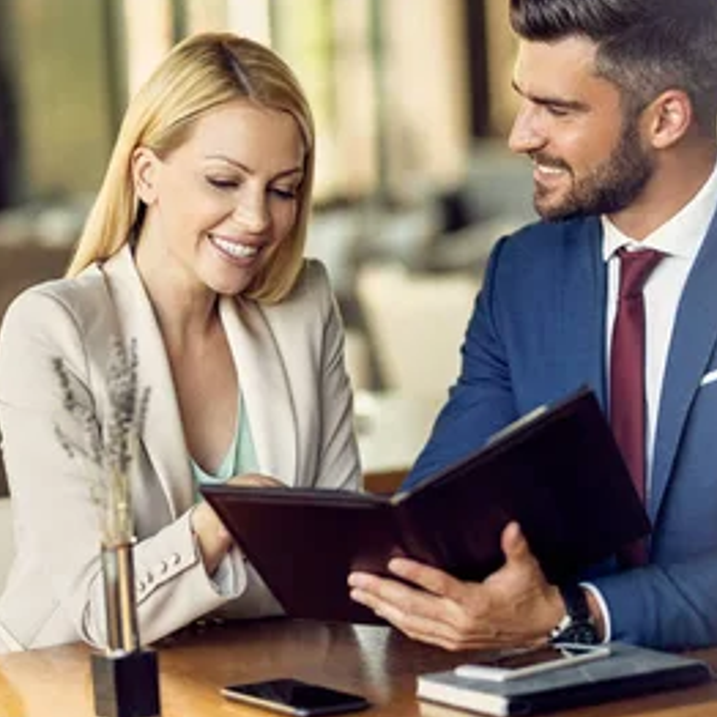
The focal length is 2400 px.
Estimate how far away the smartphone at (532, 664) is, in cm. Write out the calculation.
Opposite edges: (461, 677), (607, 646)
Physical size parallel to the image plane ≈ 14.7 cm
Size in pixels = √((607 − 461)² + (677 − 646)²) = 149 px
Depth = focal length × physical size ÷ size in pixels = 2400 × 14.7 ÷ 149 = 236.8 cm
